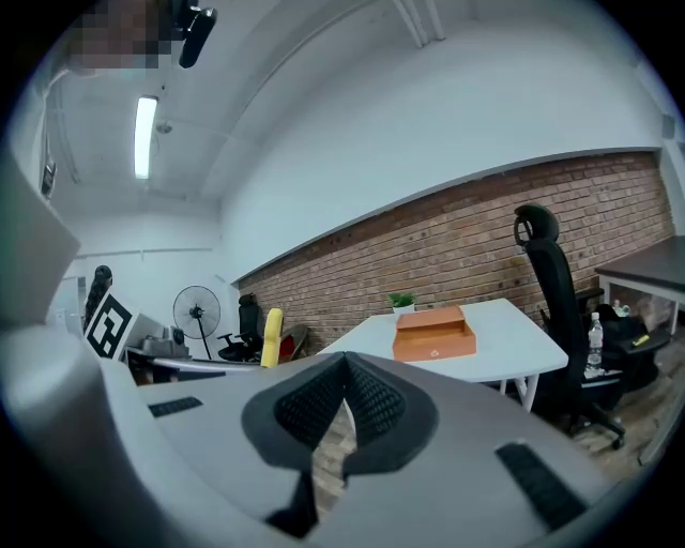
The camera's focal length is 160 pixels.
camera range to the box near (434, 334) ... 0.53 metres
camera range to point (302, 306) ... 1.72 metres
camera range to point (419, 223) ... 1.00 metres
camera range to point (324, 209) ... 1.26 metres
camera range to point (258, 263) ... 1.94 metres
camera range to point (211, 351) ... 2.12 metres
